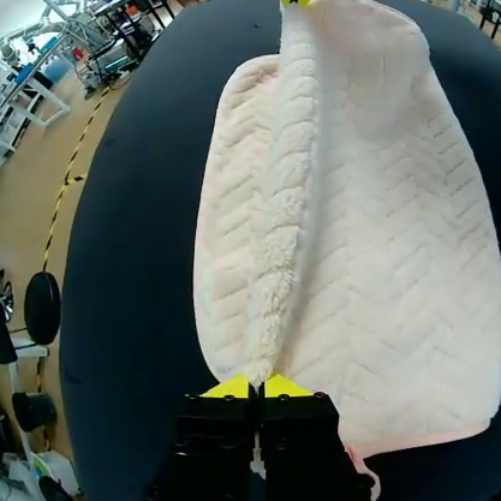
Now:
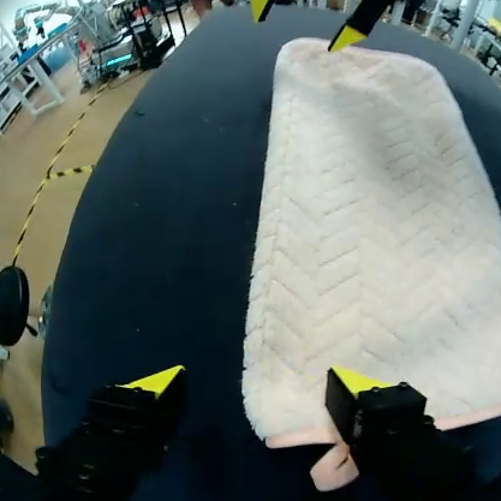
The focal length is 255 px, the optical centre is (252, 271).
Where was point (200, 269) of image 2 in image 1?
[153, 284]
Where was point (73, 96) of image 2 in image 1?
[79, 103]
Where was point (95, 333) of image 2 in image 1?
[92, 336]
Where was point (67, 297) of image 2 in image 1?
[72, 310]
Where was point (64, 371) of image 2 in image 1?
[75, 366]
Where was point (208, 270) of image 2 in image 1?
[159, 284]
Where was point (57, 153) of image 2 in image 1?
[71, 159]
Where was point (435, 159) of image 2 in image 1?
[376, 142]
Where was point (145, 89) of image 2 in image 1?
[113, 116]
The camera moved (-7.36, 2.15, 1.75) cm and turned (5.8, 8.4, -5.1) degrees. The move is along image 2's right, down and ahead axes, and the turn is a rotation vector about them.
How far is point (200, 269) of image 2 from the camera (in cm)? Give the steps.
Match in image 1: (153, 284)
Lens distortion: too large to triangulate
Estimated depth ≈ 15.9 cm
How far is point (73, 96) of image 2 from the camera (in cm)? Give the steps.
Match in image 1: (79, 103)
Lens distortion: too large to triangulate
Estimated depth ≈ 142.7 cm
